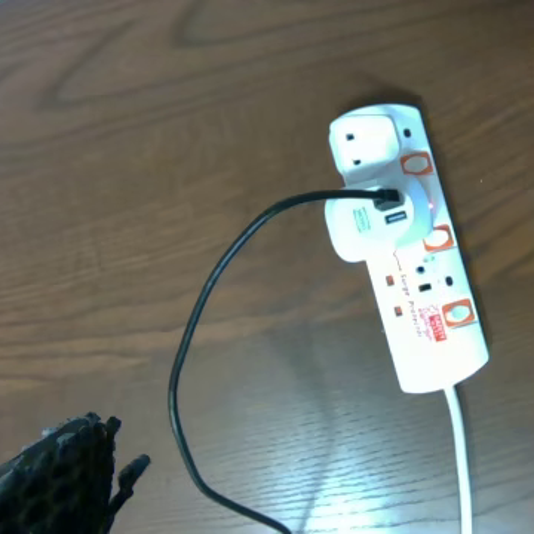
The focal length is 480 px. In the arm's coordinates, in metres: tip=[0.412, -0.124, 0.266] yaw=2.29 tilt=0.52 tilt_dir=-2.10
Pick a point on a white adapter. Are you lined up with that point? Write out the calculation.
White adapter: pixel (395, 236)
Spot straight below the gripper: (397, 336)
Offset right in the image ≈ 0.001 m
Offset up in the image ≈ 0.066 m
Image right, in the arm's axes = (cos(yaw), sin(yaw)) = (cos(2.29), sin(2.29)) = (-0.659, 0.752)
Image up, in the arm's axes = (-sin(yaw), cos(yaw)) = (-0.752, -0.659)
Move = offset right × image right + offset up × image up = 0.001 × (-0.659, 0.752) + 0.066 × (-0.752, -0.659) = (-0.050, -0.043) m
New position = tip + move = (0.412, -0.124) + (-0.050, -0.043) = (0.362, -0.167) m
Distance to move = √((-0.050)² + (-0.043)²) = 0.066 m
Lined up (within 0.02 m)? 0.066 ≥ 0.02, so no
